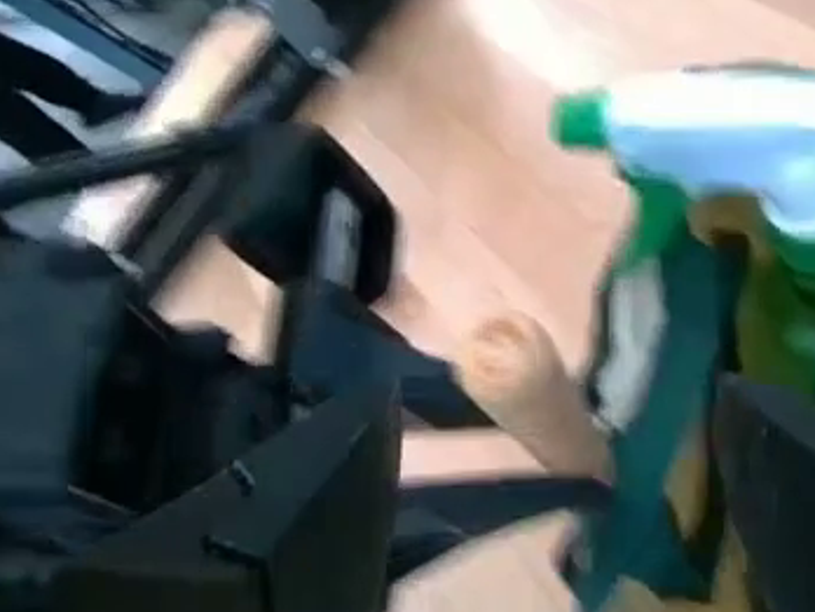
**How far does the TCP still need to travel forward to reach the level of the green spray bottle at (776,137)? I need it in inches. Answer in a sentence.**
For the fingertips to be even with the green spray bottle at (776,137), the arm must advance 3.7 in.

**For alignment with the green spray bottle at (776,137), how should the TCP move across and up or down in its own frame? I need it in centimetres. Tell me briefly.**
You'd move 6.0 cm to the right and 2.2 cm up.

